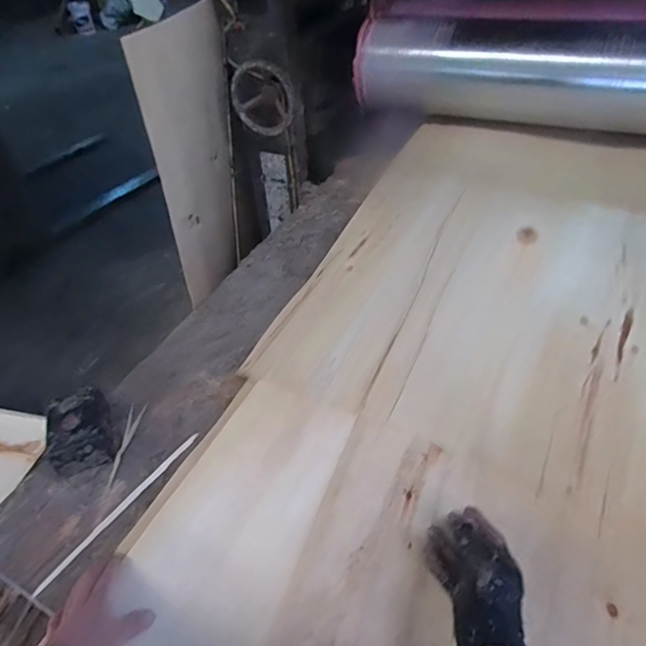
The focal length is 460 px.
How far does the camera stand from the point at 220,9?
1027 millimetres

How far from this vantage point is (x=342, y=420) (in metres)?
0.650

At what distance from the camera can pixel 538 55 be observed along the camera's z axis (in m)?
1.069

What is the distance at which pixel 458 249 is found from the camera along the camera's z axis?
0.879 m

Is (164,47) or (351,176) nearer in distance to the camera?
(164,47)

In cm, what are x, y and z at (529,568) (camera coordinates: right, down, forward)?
(23.6, 28.1, 52.8)

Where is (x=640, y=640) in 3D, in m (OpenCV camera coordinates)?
(0.320, 0.320, 0.464)

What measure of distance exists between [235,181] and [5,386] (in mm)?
1279

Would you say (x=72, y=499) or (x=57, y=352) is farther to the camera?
(x=57, y=352)

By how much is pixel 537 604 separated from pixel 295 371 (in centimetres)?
42.1

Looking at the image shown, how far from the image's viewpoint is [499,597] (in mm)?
405

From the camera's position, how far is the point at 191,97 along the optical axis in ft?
3.490

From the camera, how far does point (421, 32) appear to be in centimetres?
109.4

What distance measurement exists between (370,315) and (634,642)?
0.520m

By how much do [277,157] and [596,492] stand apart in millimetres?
1028

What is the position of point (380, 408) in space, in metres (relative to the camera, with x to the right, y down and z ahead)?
(0.081, 0.122, 0.654)

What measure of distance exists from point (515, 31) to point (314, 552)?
1161 mm

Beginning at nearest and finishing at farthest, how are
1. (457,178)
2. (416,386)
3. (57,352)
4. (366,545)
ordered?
(366,545), (416,386), (457,178), (57,352)

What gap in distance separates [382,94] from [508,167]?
40.7 centimetres

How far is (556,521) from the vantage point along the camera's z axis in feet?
1.821

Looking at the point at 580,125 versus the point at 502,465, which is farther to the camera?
the point at 580,125

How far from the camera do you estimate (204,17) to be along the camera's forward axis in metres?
1.014

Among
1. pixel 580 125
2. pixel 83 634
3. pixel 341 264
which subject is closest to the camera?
pixel 83 634
